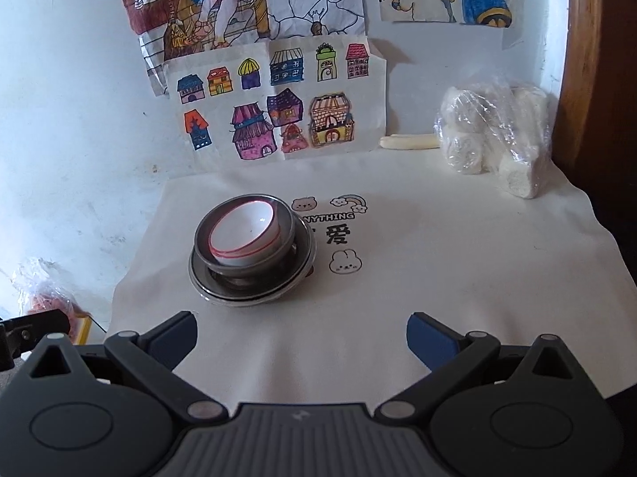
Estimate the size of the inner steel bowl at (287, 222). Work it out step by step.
True size ≈ 12.6 cm
Opposite edges: (200, 258), (292, 212)
Size in the image = √((292 − 200)² + (258 − 212)²) = 103 px
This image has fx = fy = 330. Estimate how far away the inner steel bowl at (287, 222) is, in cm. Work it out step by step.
Depth = focal length × true size ÷ size in the image = 330 × 12.6 ÷ 103 = 40.4 cm
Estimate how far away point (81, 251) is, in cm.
78.5
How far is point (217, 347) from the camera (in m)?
0.351
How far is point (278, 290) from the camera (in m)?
0.360
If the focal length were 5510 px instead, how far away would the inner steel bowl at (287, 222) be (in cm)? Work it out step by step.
Depth = focal length × true size ÷ size in the image = 5510 × 12.6 ÷ 103 = 674.0 cm
